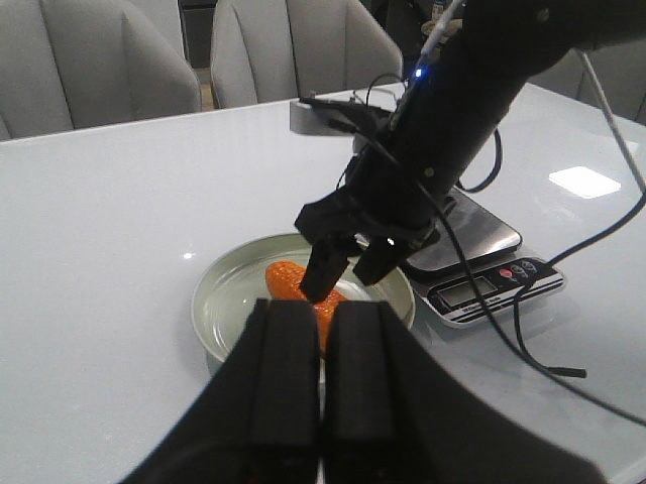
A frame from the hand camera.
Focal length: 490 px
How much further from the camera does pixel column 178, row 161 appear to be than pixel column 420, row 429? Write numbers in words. Sixty-seven centimetres
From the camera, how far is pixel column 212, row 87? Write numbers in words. One hundred eight centimetres
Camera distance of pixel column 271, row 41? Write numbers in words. One hundred twenty centimetres
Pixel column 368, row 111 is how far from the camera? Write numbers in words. Thirty-five centimetres
